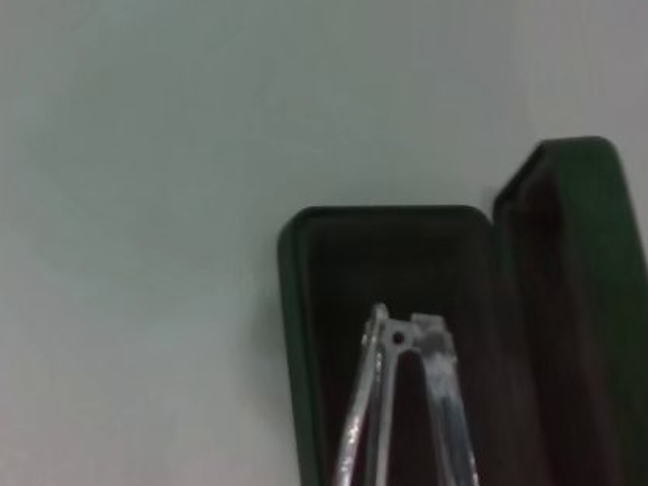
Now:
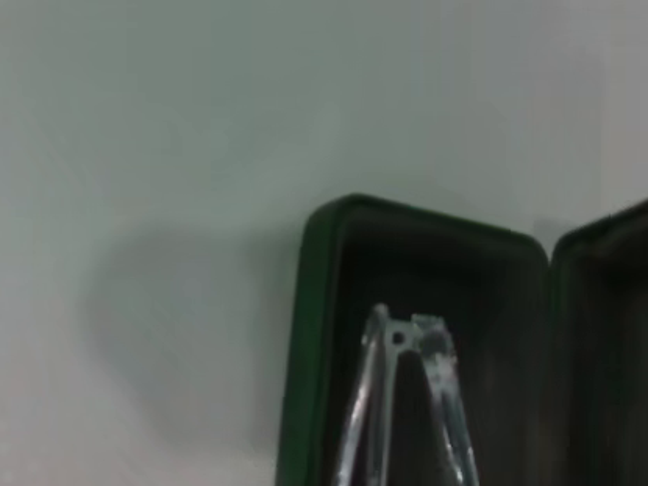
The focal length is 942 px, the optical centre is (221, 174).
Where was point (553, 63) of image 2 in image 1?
[465, 56]
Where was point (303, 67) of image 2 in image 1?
[243, 114]
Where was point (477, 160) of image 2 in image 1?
[412, 153]
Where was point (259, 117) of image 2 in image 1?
[214, 163]
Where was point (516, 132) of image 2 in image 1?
[443, 121]
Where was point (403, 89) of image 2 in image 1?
[334, 110]
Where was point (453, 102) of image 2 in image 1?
[381, 110]
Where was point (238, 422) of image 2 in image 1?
[247, 412]
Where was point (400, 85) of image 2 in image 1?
[330, 107]
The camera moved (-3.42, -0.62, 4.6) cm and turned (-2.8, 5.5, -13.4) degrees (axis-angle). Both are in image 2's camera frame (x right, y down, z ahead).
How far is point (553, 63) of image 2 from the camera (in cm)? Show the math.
In image 1: (465, 56)
Lens distortion: small
Corrected for the turn = (465, 56) rotated by (2.8, -5.5, 13.4) degrees = (398, 61)
Shift in x = 398 - 553 = -155 px
Pixels from centre = 398 - 221 = 177 px
Depth = (focal length * move right - pixels from centre * move ahead) / shift = (942 * (-3.42) - 177 * 4.6) / (-155) = (-3221.64 - 814.2) / (-155) = -4035.84 / (-155) = 26.0 cm
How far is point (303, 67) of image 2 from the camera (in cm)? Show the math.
In image 1: (243, 114)
Lens distortion: small
Corrected for the turn = (243, 114) rotated by (2.8, -5.5, 13.4) degrees = (172, 64)
Shift in x = 172 - 303 = -131 px
Pixels from centre = 172 - 221 = -49 px
Depth = (focal length * move right - pixels from centre * move ahead) / shift = (942 * (-3.42) - (-49) * 4.6) / (-131) = (-3221.64 - (-225.4)) / (-131) = -2996.24 / (-131) = 22.9 cm
